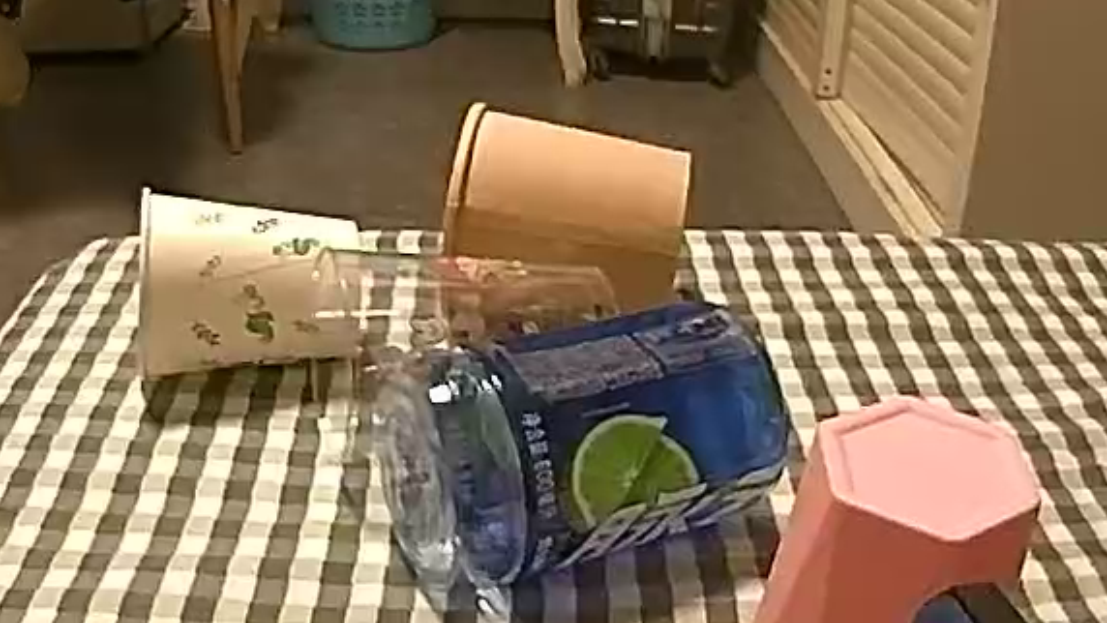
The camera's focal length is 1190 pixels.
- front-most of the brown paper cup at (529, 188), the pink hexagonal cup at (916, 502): pink hexagonal cup
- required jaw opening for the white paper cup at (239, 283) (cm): 7.5
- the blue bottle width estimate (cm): 6.6
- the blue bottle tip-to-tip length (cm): 12.0
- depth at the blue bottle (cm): 31.5
